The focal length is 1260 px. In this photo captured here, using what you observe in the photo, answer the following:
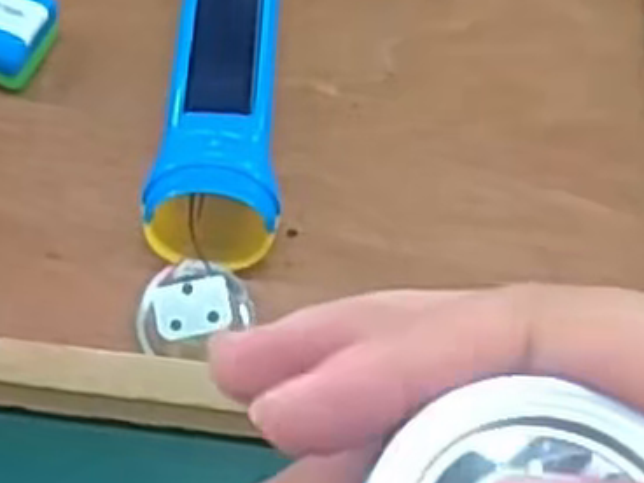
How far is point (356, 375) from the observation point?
7.83 inches

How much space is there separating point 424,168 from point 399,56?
0.06 meters

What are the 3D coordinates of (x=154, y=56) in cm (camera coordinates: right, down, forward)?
(-7.3, -8.1, 54.4)

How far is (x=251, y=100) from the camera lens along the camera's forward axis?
19.48 inches

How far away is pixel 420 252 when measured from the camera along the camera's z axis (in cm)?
50.3

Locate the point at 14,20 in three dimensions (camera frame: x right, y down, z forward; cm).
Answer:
(-12.9, -9.3, 51.6)

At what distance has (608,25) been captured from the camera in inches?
22.43

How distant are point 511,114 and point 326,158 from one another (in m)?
0.08

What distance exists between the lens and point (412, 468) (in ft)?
0.62

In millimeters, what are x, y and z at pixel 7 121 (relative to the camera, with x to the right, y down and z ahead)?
(-133, -51, 522)

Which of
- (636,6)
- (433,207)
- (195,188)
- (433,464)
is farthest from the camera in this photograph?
(636,6)

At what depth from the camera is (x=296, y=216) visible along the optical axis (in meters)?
0.51

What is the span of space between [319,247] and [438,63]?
0.11 m

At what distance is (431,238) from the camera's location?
1.665ft

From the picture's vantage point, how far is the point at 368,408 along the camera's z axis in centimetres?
19.6

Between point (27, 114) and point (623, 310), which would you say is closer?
point (623, 310)

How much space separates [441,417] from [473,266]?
31.3cm

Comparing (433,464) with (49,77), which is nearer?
(433,464)

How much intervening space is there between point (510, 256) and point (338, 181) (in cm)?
7.3

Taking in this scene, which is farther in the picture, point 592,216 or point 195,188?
point 592,216

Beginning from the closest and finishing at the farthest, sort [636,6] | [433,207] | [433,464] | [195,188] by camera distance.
1. [433,464]
2. [195,188]
3. [433,207]
4. [636,6]

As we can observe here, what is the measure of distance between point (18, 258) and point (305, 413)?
31.3 centimetres

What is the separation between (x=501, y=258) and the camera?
50.6 centimetres
